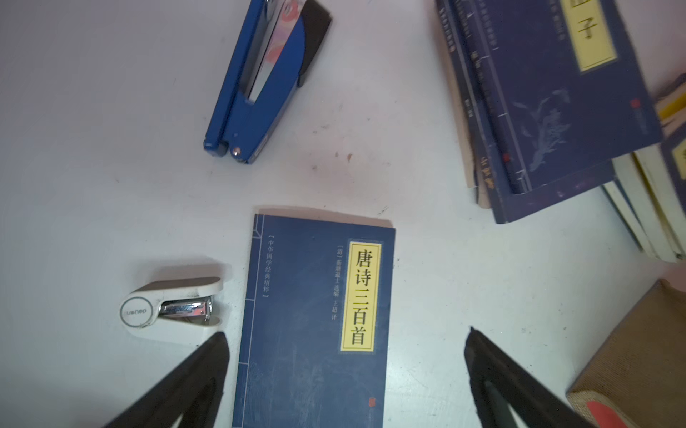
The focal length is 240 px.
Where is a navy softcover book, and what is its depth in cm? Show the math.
Pixel: (318, 295)
Edge pixels: (243, 320), (387, 334)
Span in pixels = √((387 − 243)² + (334 − 320)²) = 145 px
Real span ≈ 12.9 cm
Depth = focal length × real span ÷ span in pixels = 240 × 12.9 ÷ 145 = 21.4 cm
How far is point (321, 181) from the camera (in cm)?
22.5
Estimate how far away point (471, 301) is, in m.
0.249
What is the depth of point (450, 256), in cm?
24.6
